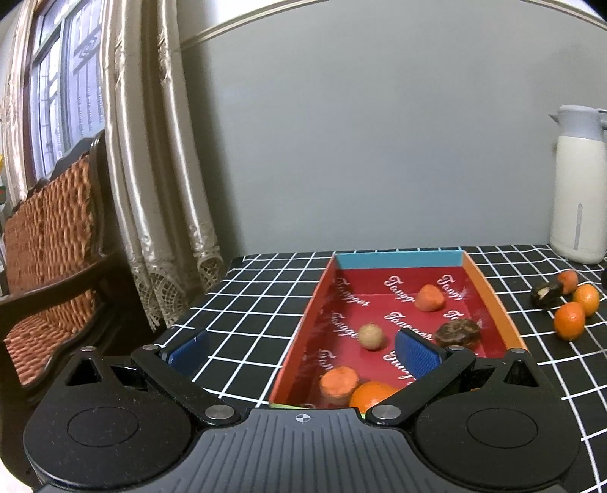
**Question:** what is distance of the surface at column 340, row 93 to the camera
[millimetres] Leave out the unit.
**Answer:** 458

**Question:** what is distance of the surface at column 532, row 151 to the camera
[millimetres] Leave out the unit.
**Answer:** 370

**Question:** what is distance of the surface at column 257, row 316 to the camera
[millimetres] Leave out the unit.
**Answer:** 347

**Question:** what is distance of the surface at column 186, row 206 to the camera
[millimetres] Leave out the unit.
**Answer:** 556

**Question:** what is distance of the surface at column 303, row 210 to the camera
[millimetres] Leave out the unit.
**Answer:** 568

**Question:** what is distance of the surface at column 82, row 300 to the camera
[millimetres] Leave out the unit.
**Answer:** 587

